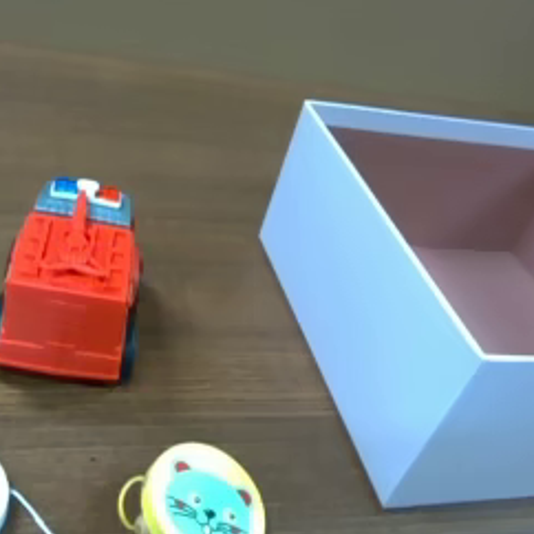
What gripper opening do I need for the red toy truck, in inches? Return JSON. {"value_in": 2.0}
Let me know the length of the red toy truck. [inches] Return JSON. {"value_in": 3.3}
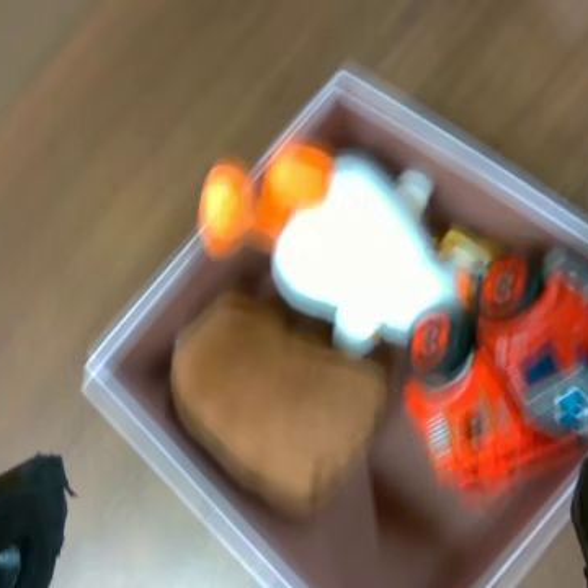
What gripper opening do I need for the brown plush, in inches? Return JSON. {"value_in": 4.0}
